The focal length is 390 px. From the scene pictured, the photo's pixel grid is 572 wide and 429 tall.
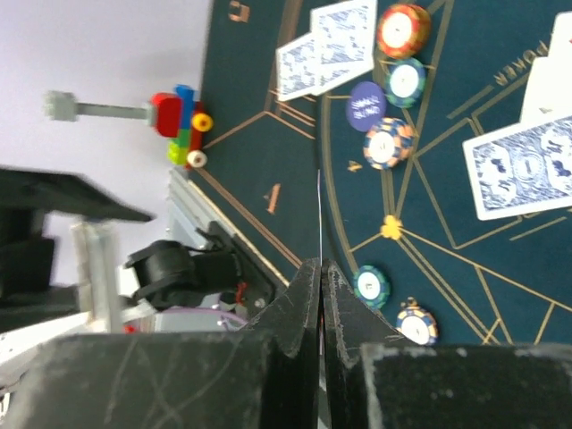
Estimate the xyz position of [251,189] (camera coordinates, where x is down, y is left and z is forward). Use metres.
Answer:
(-0.037, 0.048, 0.570)

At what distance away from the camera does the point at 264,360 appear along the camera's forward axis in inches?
1.31

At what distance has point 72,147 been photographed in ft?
2.244

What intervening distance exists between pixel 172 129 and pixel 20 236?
1.231 feet

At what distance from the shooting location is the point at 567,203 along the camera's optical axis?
9.40 inches

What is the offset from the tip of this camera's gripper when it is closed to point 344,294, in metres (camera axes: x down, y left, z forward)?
(-0.007, -0.002, -0.045)

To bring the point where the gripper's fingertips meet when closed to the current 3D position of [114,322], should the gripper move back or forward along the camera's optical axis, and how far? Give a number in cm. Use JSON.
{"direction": "forward", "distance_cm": 12.0}

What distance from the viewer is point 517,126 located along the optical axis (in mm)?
262

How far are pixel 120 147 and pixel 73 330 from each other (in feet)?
1.152

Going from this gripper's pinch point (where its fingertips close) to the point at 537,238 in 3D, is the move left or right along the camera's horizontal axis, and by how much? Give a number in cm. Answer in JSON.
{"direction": "right", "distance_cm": 16.4}

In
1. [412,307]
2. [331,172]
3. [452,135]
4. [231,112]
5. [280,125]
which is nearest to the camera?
[452,135]

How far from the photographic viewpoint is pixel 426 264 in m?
0.334

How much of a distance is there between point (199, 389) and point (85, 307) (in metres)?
0.268

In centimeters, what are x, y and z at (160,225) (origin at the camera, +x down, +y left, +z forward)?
(2.4, 26.2, 84.8)

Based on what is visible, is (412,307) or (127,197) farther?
(127,197)

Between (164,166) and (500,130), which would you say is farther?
(164,166)

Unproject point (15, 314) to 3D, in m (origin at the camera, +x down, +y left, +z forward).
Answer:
(0.067, 0.181, 0.278)

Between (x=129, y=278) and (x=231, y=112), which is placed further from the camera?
(x=231, y=112)

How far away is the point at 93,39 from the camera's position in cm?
62.3

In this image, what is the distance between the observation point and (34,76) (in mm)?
608

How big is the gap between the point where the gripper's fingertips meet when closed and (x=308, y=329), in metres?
0.067

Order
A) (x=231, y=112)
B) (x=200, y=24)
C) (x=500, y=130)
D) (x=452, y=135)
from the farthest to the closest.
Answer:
1. (x=200, y=24)
2. (x=231, y=112)
3. (x=452, y=135)
4. (x=500, y=130)

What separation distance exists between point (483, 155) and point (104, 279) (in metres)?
0.284

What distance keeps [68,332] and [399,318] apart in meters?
0.396

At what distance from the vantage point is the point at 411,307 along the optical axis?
0.343 m

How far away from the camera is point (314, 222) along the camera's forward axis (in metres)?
0.459

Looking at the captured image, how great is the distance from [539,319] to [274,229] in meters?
0.340
